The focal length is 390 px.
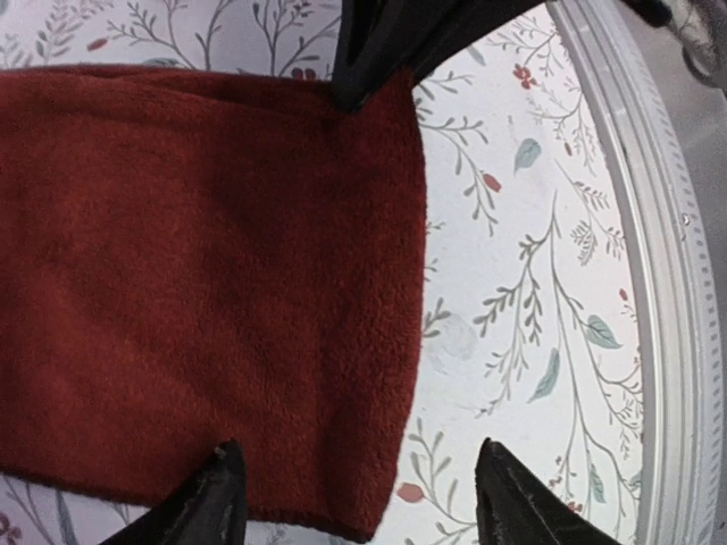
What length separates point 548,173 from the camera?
0.179m

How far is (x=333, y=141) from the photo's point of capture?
127mm

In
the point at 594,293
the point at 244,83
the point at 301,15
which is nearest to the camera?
the point at 244,83

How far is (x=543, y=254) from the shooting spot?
0.166 meters

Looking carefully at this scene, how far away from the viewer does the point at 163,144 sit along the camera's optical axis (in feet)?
0.378

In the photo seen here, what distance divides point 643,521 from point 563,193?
0.210m

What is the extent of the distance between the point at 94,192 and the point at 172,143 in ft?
0.102

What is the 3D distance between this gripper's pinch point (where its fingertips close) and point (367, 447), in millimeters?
10

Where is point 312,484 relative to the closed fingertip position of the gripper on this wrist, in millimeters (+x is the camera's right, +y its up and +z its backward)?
(-15, -16, -13)

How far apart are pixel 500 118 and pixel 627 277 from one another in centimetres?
11.6

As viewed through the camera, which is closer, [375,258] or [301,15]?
[375,258]

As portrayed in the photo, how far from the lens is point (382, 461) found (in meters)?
0.102

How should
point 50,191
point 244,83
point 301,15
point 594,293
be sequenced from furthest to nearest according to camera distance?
point 594,293 → point 301,15 → point 244,83 → point 50,191

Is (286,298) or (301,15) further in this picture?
(301,15)

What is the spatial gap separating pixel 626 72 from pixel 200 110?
33.2 cm

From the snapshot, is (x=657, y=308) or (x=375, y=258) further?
(x=657, y=308)

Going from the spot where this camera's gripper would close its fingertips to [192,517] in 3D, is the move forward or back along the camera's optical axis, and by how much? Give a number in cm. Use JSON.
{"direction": "back", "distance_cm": 3.4}

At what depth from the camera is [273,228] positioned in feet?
0.396

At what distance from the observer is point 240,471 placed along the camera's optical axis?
0.090 meters

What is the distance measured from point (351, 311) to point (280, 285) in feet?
0.078

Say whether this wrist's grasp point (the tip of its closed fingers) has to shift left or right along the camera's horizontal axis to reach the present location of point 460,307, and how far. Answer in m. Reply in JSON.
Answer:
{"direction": "right", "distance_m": 0.038}

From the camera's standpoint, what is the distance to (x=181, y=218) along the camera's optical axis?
11.3cm

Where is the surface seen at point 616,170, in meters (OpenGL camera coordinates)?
(0.163, 0.061, -0.204)

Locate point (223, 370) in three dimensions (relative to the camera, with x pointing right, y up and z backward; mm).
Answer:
(-41, -31, -109)

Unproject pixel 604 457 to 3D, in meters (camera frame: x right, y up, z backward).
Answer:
(0.127, -0.099, -0.157)

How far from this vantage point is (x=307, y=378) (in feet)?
0.374

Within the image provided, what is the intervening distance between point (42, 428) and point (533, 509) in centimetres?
13.4
